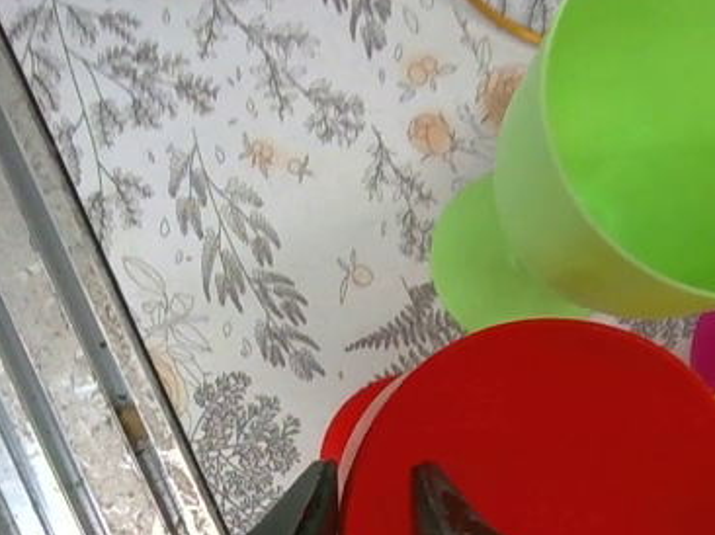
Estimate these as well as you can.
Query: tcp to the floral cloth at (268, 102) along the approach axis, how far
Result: 204 mm
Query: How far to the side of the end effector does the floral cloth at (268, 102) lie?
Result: 45 mm left
